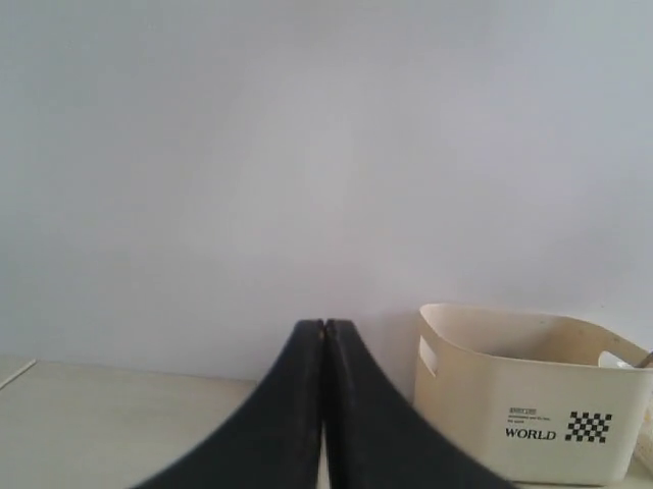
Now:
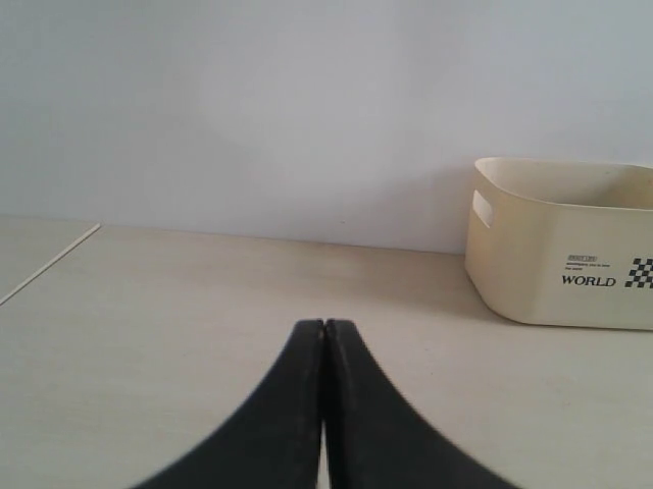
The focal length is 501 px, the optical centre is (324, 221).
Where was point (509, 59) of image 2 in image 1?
[447, 216]
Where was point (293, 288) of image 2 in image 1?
hidden
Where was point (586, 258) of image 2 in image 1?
[526, 411]
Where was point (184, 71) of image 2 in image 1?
[145, 212]
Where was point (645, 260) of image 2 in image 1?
[581, 413]
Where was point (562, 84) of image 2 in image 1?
[494, 240]
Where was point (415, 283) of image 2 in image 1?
hidden
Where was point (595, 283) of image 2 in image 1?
[537, 436]
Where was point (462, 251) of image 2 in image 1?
[411, 395]
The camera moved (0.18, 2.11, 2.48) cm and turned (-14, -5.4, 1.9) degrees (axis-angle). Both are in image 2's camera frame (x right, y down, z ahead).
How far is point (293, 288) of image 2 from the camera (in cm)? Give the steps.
In image 1: hidden, so can't triangulate
Estimated depth ≈ 60.0 cm
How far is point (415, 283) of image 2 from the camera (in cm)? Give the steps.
In image 1: hidden, so can't triangulate
Estimated depth ≈ 62.5 cm
